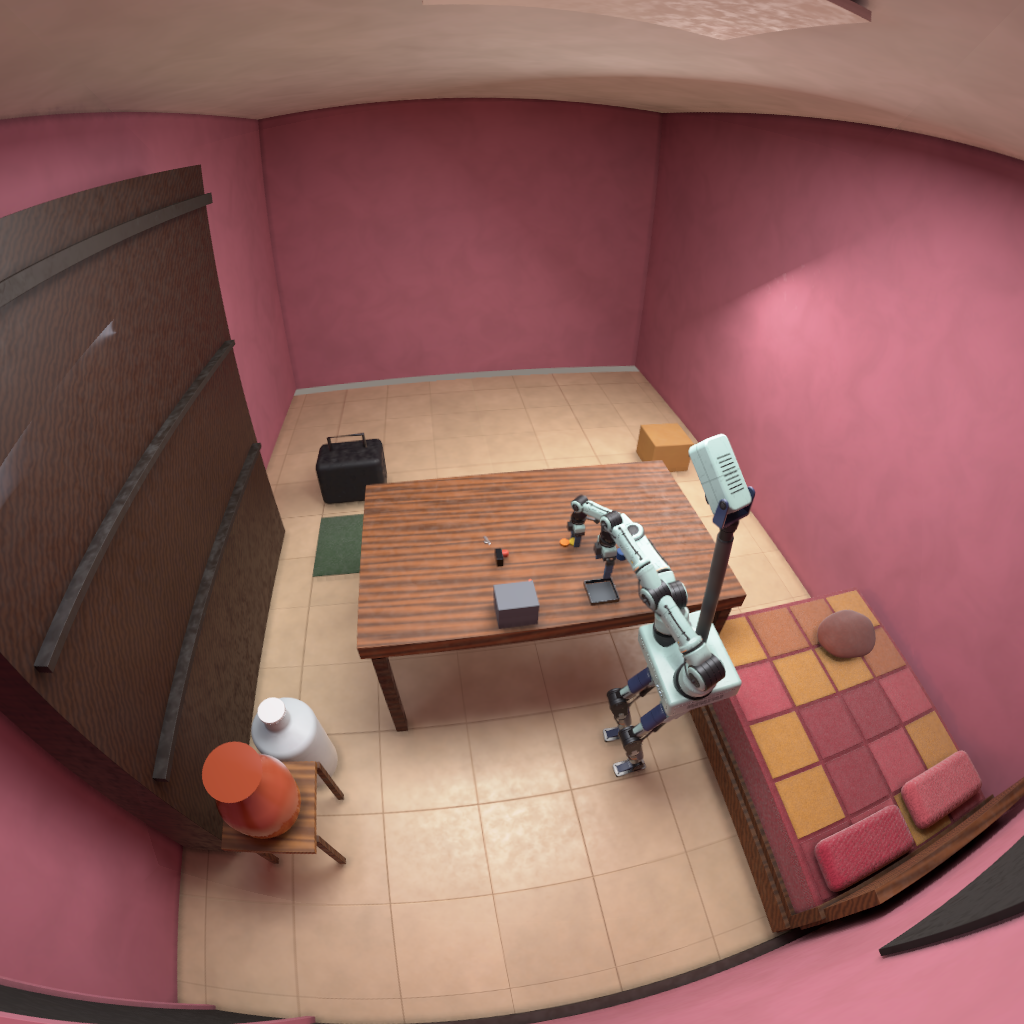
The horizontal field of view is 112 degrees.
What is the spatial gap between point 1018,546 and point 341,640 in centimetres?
356.9

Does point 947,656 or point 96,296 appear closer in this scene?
point 96,296

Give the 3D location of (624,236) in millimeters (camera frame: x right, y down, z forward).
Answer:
(1176, -2881, 4862)

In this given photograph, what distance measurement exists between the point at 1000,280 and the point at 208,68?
3.439 m

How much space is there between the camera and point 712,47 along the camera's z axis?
128.0 centimetres

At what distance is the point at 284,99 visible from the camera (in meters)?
2.592

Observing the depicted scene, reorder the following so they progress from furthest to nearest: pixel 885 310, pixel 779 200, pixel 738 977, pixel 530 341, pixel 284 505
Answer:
pixel 530 341 > pixel 284 505 > pixel 779 200 > pixel 885 310 > pixel 738 977

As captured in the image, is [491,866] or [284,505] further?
[284,505]

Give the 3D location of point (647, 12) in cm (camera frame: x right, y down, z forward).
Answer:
(36.3, -133.9, 91.0)

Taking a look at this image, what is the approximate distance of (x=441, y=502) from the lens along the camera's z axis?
264.9 cm

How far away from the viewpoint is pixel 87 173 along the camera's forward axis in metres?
1.385

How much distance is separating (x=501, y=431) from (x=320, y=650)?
2.603 meters

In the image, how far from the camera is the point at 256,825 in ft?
4.823

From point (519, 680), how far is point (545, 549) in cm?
81.8

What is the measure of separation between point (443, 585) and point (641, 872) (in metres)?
1.598

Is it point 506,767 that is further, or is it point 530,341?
point 530,341

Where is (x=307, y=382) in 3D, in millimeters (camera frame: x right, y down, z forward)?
(-2249, -1424, 5333)

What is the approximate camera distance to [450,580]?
7.355 feet

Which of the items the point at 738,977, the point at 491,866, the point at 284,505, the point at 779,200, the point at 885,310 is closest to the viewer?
the point at 738,977

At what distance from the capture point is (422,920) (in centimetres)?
173.3

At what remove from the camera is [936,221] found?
5.499 feet

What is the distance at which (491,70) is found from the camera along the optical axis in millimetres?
2281

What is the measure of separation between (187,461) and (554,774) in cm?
227.3
